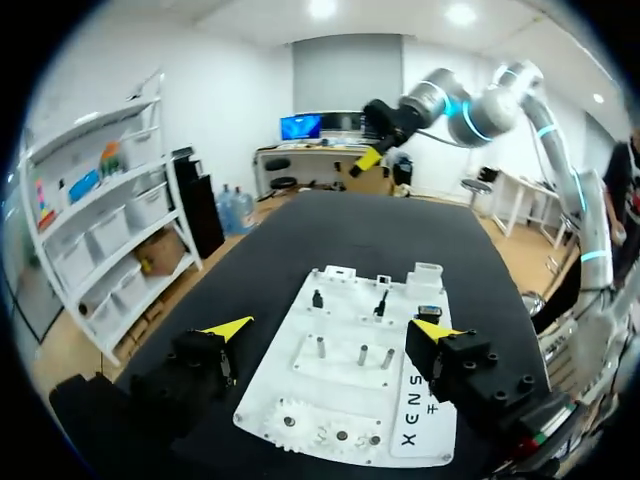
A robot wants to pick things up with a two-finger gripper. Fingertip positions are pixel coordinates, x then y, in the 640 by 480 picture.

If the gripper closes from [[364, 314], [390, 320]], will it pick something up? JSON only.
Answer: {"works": true}

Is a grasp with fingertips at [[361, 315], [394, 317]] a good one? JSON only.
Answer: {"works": true}

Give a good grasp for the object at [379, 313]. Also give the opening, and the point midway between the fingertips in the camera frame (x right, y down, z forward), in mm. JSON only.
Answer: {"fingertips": [[365, 314], [389, 316]], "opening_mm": 35, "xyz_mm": [69, 103, 287]}

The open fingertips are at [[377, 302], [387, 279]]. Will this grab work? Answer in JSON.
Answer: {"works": true}

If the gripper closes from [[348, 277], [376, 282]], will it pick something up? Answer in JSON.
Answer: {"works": false, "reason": "finger_hits_object"}

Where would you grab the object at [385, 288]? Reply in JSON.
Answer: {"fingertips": [[368, 284], [397, 290]]}

